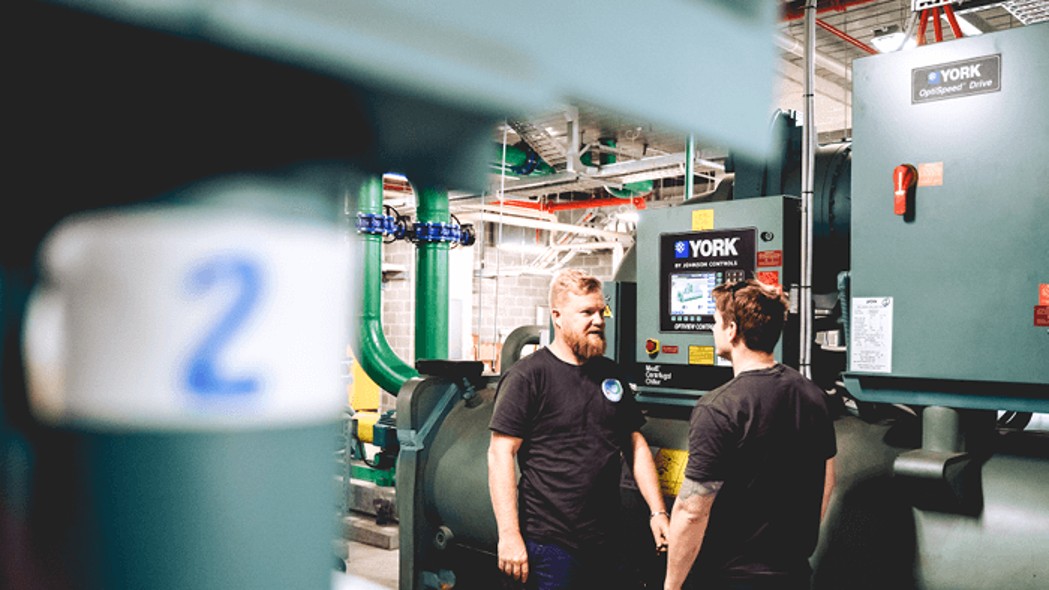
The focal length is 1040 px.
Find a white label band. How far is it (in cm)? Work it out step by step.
Location: (188, 321)
Edges: (26, 330), (346, 318)
Size in the image = √((346 − 26)² + (330 − 318)²) = 320 px
True size ≈ 20.0 cm
Distance = focal length × true size ÷ size in the image = 1040 × 20.0 ÷ 320 = 65.0 cm
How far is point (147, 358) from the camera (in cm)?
64.8
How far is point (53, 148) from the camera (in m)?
0.642
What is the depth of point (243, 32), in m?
0.641
